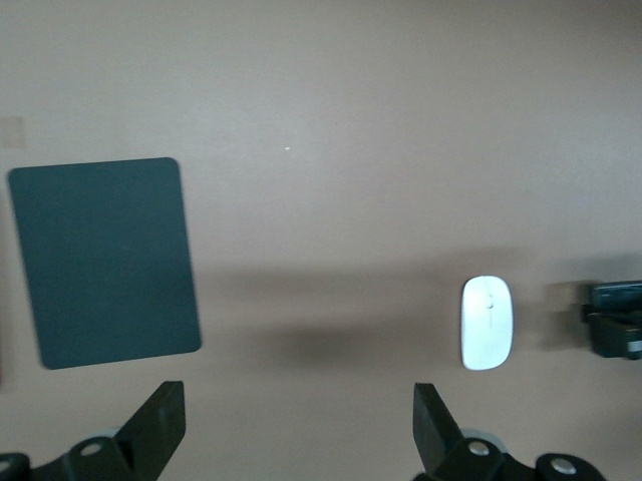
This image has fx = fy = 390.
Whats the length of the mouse About 11.1 centimeters.
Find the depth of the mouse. About 44.1 centimeters.
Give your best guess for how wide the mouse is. About 6.2 centimeters.
